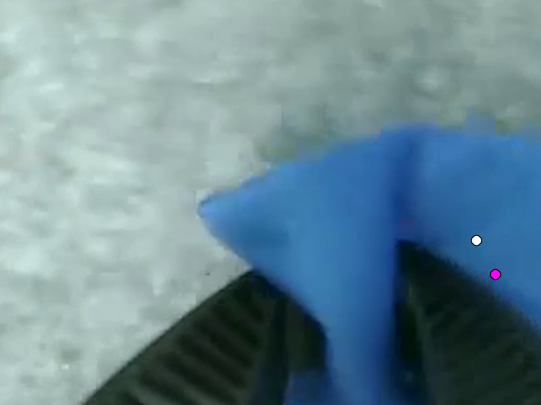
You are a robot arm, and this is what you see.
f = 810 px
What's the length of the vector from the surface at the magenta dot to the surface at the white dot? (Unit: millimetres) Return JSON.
{"value_mm": 6}

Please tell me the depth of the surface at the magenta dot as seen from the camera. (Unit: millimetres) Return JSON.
{"value_mm": 123}

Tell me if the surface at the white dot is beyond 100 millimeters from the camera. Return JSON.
{"value": true}

